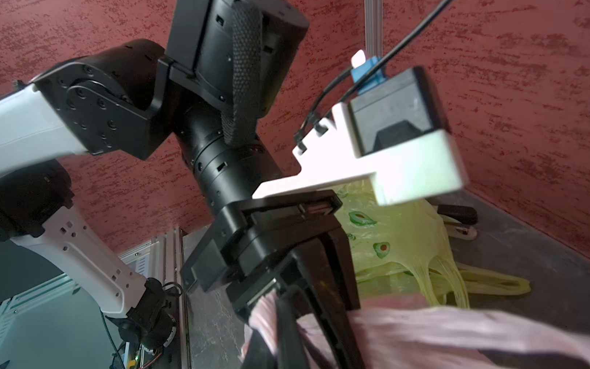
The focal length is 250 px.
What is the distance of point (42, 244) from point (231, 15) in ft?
1.19

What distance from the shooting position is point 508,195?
1.926 feet

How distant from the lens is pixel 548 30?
41.4 centimetres

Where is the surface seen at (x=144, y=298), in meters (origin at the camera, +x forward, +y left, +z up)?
(0.412, 0.267, -0.187)

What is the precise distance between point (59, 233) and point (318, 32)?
2.221 ft

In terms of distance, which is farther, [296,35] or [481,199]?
[481,199]

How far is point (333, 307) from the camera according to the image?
0.401ft

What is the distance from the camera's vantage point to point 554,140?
0.47 metres

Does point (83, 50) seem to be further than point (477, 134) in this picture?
No

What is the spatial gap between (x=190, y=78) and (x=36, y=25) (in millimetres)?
557

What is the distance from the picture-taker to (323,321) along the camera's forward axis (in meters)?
0.12

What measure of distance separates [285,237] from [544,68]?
1.815 feet

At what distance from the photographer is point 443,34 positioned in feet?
1.82

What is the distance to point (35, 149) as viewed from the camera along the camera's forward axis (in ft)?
0.60

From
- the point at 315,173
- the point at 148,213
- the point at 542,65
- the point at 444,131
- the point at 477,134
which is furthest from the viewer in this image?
the point at 148,213

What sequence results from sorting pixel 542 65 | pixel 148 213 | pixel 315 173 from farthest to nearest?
pixel 148 213
pixel 542 65
pixel 315 173

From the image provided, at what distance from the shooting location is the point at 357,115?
0.347 feet

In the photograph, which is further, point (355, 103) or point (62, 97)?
point (62, 97)

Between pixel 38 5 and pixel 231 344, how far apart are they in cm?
70.3

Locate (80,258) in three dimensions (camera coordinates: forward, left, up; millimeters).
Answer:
(317, 303, -98)

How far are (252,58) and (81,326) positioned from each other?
0.76m

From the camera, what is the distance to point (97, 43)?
1.515ft

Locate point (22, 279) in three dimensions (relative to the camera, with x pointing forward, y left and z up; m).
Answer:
(0.643, 0.800, -0.261)
